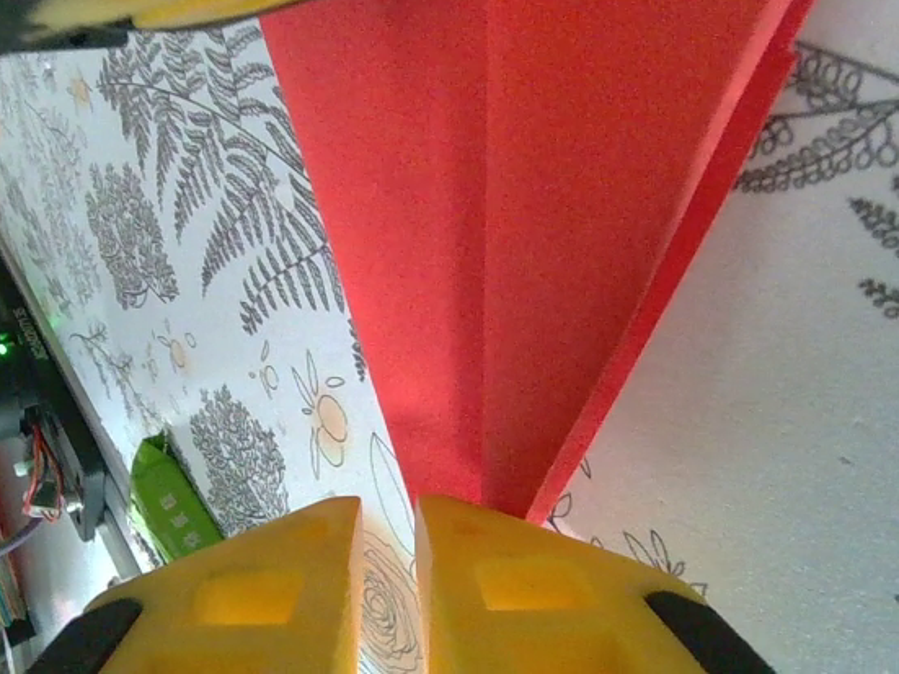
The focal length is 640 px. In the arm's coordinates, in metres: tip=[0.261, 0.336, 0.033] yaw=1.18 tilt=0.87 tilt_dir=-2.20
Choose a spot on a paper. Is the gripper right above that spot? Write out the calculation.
Paper: pixel (573, 185)
Going straight down, the gripper lands at: (443, 494)
Offset right in the picture ≈ 0.021 m
Offset up in the picture ≈ 0.050 m
Picture right, in the arm's axes = (cos(yaw), sin(yaw)) = (cos(1.18), sin(1.18)) = (0.381, 0.925)
Picture up, in the arm's axes = (-sin(yaw), cos(yaw)) = (-0.925, 0.381)
Move = offset right * picture right + offset up * picture up = 0.021 * (0.381, 0.925) + 0.050 * (-0.925, 0.381) = (-0.038, 0.038) m
Target = tip + move = (0.261, 0.336) + (-0.038, 0.038) = (0.223, 0.374) m
Length of the move = sqrt((-0.038)^2 + 0.038^2) = 0.054 m
Lined up (within 0.02 m)? 0.054 >= 0.02, so no
